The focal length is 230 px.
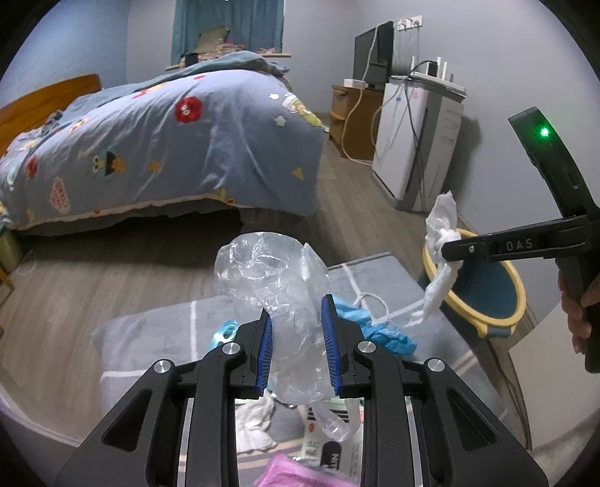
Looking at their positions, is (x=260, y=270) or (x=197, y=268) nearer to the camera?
(x=260, y=270)

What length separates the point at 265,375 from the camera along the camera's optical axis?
0.075m

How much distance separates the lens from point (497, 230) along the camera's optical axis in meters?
0.655

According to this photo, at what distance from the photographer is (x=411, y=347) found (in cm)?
24.5

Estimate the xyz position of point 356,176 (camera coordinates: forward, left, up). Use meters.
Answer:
(1.250, -0.319, 0.408)

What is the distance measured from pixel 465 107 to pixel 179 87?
1126 millimetres

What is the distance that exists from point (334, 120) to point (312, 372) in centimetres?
179.7

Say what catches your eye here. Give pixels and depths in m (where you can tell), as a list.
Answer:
- see-through crumpled plastic bag (278,285)
- brown wooden cabinet (353,116): 1.280 m
- blue cartoon quilt (169,142): 0.489 m

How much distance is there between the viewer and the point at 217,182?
0.537 metres

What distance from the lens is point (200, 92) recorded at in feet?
1.487

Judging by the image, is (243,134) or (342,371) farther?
(243,134)

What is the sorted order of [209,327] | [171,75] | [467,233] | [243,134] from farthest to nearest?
[171,75], [243,134], [467,233], [209,327]

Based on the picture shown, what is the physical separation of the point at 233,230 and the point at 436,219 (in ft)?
2.350

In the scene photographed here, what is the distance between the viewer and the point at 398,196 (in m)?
0.971

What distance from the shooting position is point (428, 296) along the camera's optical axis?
0.198m

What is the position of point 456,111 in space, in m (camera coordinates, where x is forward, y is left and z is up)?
(0.670, -0.648, 0.567)

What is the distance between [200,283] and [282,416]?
50.7cm

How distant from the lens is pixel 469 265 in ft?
1.501
